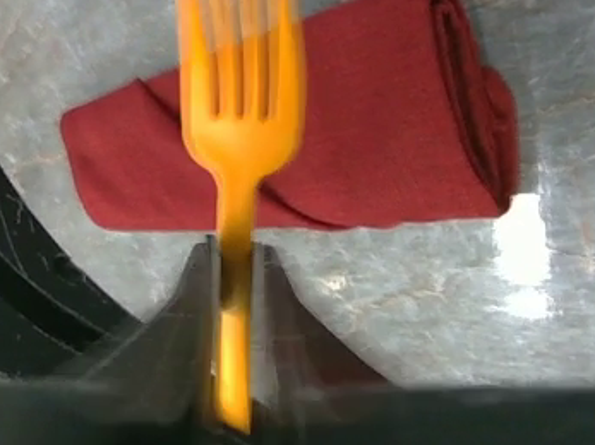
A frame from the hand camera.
Measured along the approach axis, the fingertips are short of the orange fork by 22 millimetres.
